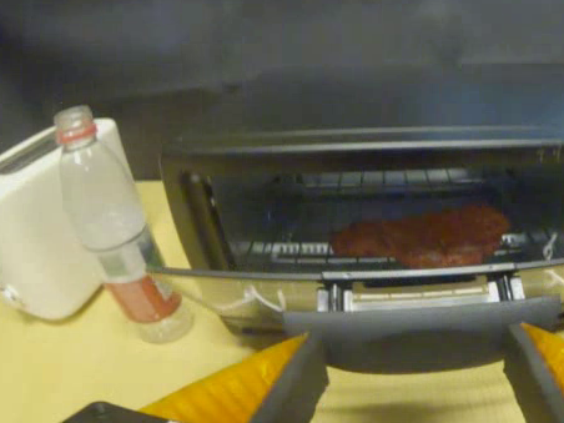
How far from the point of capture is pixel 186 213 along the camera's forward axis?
0.842 ft

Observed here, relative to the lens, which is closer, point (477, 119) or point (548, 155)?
point (548, 155)

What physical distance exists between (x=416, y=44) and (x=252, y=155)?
40.5 centimetres

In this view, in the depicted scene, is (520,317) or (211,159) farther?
(211,159)

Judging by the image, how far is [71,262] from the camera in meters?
0.390

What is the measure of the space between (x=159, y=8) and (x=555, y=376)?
639mm

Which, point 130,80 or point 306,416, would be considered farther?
point 130,80

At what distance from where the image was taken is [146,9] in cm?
51.4

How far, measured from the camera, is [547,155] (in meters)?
0.169

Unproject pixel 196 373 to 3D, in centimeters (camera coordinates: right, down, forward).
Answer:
(-7.9, 15.0, 30.2)

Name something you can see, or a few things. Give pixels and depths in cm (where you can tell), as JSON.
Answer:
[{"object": "clear bottle", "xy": [115, 228]}, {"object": "black electric oven", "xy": [428, 154], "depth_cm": 18.5}, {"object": "white toaster", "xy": [23, 236]}]

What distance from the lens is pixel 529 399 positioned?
0.096 meters

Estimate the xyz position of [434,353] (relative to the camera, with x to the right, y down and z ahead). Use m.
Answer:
(0.056, 0.067, 0.142)

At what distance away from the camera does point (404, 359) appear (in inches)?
5.78

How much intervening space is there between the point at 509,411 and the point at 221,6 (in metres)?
0.614

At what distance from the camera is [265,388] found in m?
0.116

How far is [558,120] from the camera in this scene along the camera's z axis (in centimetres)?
19.2

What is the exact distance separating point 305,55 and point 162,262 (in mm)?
374
